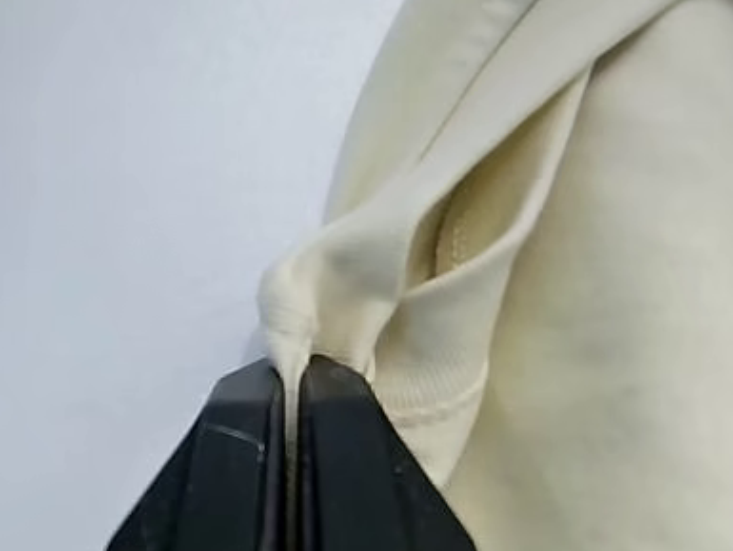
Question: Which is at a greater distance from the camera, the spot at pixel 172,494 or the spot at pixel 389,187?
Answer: The spot at pixel 389,187.

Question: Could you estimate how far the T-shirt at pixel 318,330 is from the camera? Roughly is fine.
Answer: 4 inches.

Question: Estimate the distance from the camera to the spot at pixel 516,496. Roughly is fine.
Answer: 4 inches.

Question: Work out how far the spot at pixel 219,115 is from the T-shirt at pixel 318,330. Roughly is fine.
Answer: 2 inches.

